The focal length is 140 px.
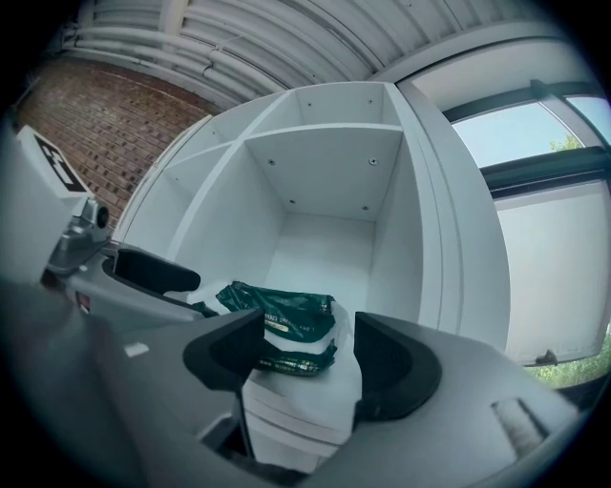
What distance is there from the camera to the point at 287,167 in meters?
0.255

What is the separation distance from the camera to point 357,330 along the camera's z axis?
83 millimetres

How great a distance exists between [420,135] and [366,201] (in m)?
0.166

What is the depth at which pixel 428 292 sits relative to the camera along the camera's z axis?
74 millimetres

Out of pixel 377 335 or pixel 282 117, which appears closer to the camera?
pixel 377 335

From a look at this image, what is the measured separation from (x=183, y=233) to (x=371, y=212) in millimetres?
353

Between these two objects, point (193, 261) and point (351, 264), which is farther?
point (351, 264)

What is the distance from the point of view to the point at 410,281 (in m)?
0.097

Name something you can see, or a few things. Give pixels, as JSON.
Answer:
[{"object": "pack", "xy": [286, 329]}]

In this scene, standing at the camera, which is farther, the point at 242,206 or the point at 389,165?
the point at 242,206

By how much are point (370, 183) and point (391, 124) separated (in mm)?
124

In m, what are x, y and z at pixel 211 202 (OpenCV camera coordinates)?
(-0.140, -0.057, 0.186)

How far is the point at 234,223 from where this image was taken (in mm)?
235

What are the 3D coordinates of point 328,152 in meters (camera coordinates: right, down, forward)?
(0.035, -0.140, 0.206)

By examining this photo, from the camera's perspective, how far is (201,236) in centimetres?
17.9

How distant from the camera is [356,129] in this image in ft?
0.515

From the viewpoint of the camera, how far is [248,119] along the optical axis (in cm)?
43.8

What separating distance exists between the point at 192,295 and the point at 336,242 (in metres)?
0.304
